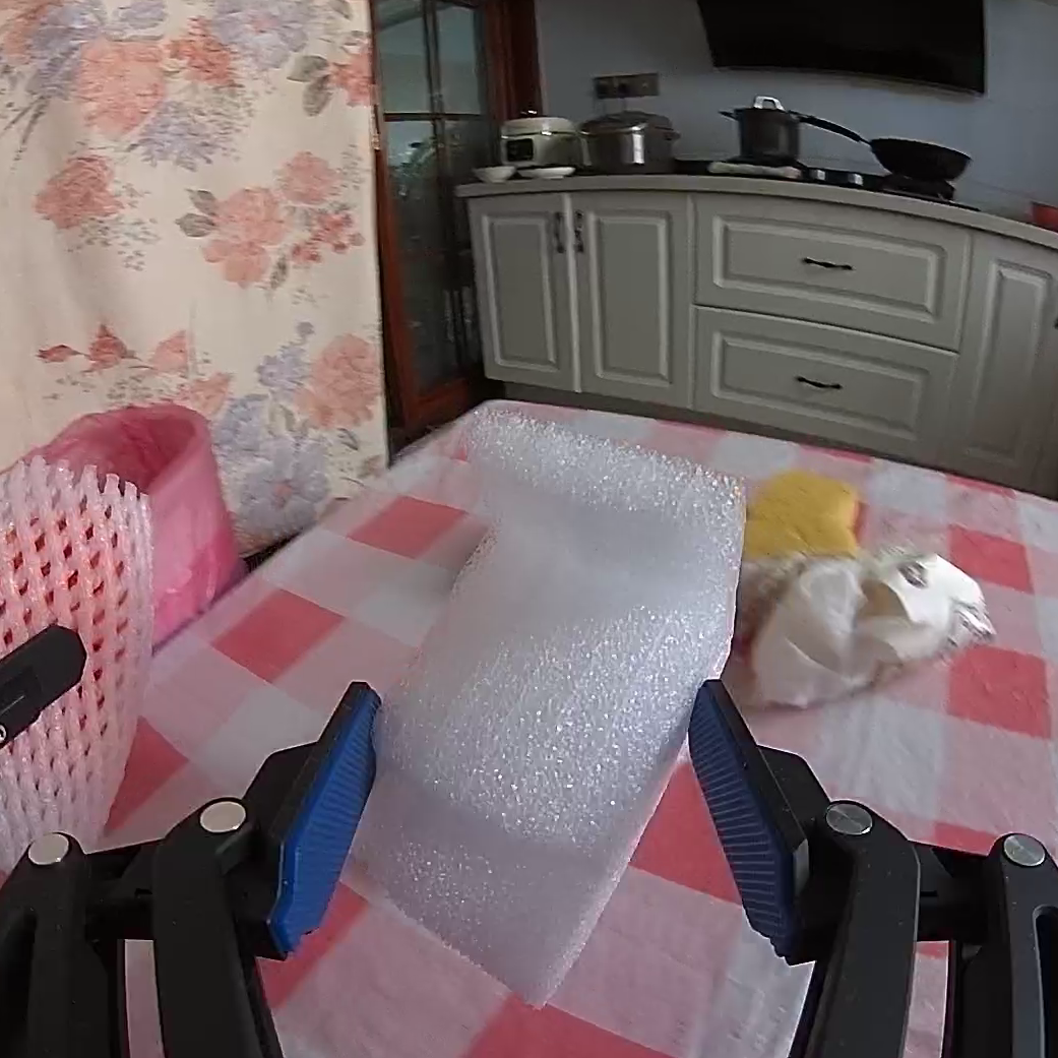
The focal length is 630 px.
In this image, the depth of the white foam block at (533, 730) is roughly 0.102 metres.
Measured across, the white foam block at (533, 730) comes to 0.051 metres.
